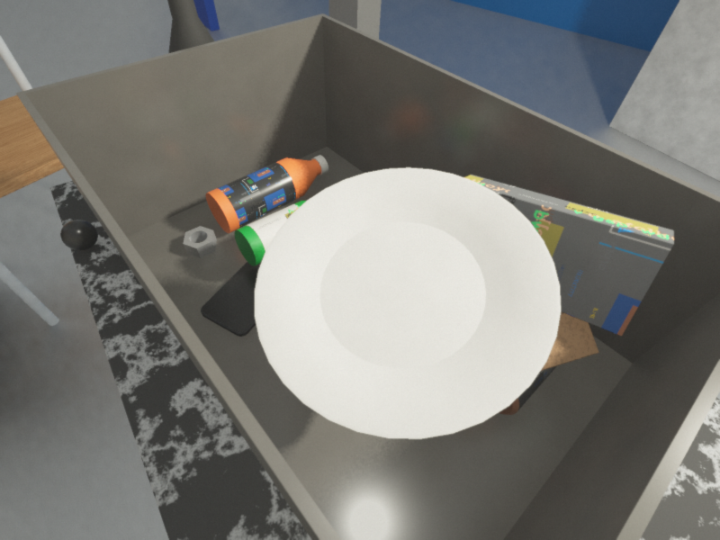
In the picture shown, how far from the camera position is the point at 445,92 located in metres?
0.479

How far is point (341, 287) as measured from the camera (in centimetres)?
33.7

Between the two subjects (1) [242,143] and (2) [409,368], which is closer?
(2) [409,368]

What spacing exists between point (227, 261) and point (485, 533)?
437 mm

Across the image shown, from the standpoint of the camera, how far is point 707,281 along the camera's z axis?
36.5cm

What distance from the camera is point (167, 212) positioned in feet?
1.962

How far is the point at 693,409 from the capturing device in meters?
0.212

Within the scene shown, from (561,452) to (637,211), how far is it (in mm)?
252

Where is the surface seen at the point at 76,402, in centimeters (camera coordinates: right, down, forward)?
(-76.6, 35.9, 106.3)

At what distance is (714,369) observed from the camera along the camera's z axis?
0.228 m

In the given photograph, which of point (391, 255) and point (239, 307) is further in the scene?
point (239, 307)

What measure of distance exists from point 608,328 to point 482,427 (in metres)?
0.161

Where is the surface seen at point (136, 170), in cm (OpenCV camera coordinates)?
(-30.0, -13.3, 52.7)

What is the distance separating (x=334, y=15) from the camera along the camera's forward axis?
1.653 metres

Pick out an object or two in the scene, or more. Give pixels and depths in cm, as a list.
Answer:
- plate [407, 303]: 32.3 cm
- ball [79, 235]: 53.2 cm
- bottle [263, 191]: 56.9 cm
- nut [198, 238]: 56.9 cm

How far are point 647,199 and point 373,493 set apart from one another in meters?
0.379

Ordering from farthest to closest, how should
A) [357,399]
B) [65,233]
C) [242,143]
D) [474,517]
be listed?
[242,143] > [65,233] > [474,517] > [357,399]

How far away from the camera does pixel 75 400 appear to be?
1.066 meters
